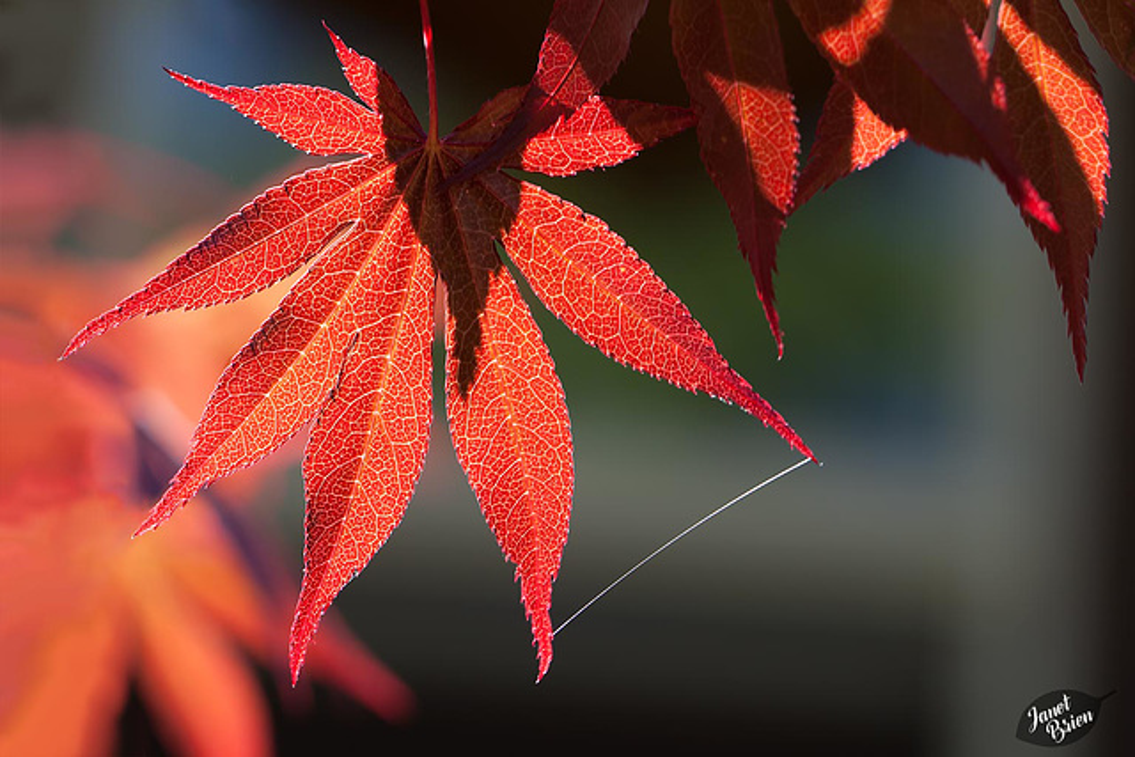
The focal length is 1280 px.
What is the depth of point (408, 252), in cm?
4.8
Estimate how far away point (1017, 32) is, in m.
0.046
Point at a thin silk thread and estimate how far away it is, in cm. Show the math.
Location: (678, 538)
Opposite edges: (552, 632), (806, 458)
Apparent size = sqrt((806 - 552)^2 + (632 - 458)^2) = 308 px
True size ≈ 2.8 cm
Depth = focal length * true size / apparent size = 1280 * 2.8 / 308 = 11.6 cm
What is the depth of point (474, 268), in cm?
4.7
